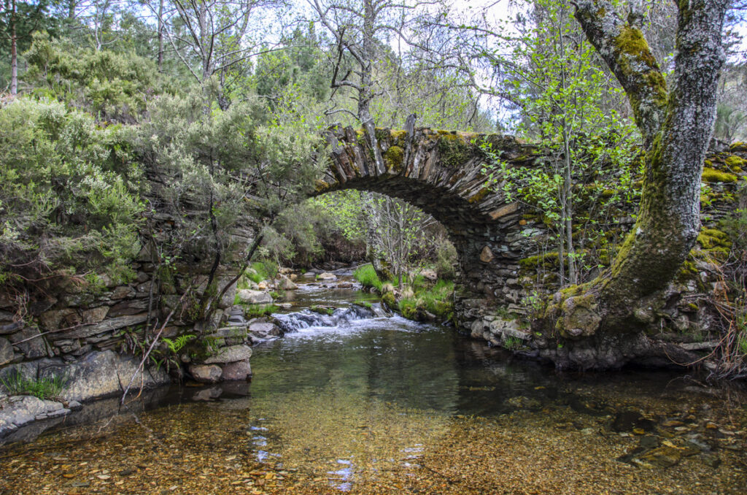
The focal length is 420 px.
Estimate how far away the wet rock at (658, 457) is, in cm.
307.8
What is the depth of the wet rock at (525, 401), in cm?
457.4
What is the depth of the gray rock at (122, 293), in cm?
477.7
